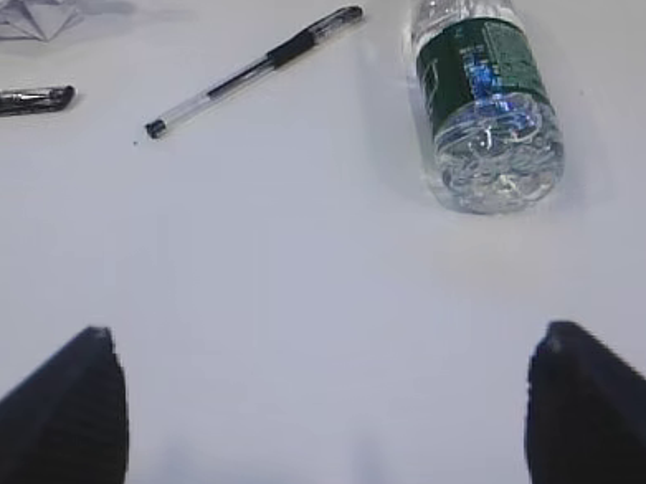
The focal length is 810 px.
Estimate how far from the lens the spot at pixel (240, 308) is. Measure in cm. A rough figure will do. Number only. Answer: 37
What is the depth value of the spot at pixel (128, 319)? Measure in cm. A rough figure will do. Number only. Answer: 36
Which is further into the scene, the spot at pixel (489, 20) or the spot at pixel (402, 445)? Answer: spot at pixel (489, 20)
What distance separates the spot at pixel (75, 433) from the camera? Measure in cm. A rough figure will do. Number only. Answer: 10
Estimate how far the spot at pixel (240, 308) lies from the spot at pixel (613, 279) in the physical scene. Measure in cm. A rough figure will do. Number only. Answer: 17
In this picture, how far from the camera is the spot at pixel (613, 279)? Measure in cm. A rough figure will do. Number only. Answer: 37
Need depth of the spot at pixel (151, 354) from the camera. Measure in cm. A rough figure will do. Number only. Answer: 35
